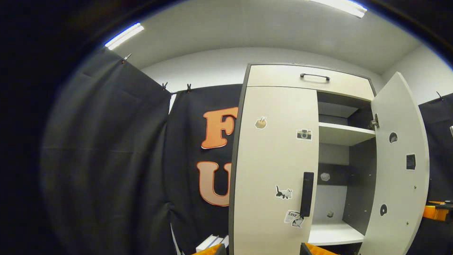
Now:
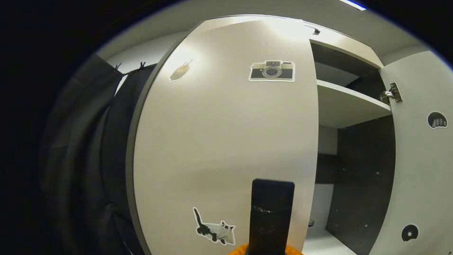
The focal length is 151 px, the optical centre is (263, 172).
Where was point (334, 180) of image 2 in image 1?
[347, 183]
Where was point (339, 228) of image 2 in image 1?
[350, 217]
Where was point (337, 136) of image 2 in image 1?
[349, 151]
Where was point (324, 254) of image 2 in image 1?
[338, 232]
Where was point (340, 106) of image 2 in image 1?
[343, 135]
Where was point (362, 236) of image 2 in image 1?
[363, 218]
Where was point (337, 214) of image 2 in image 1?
[349, 207]
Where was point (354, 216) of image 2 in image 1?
[358, 206]
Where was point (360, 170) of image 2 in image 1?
[361, 174]
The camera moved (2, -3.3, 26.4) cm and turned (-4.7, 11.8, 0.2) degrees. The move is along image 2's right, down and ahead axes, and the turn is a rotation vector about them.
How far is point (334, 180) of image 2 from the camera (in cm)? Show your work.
Match in image 1: (347, 183)
Lens distortion: too large to triangulate
Depth ~ 54.1 cm
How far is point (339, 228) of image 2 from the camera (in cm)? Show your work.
Match in image 1: (350, 217)
Lens distortion: too large to triangulate
Depth ~ 45.4 cm
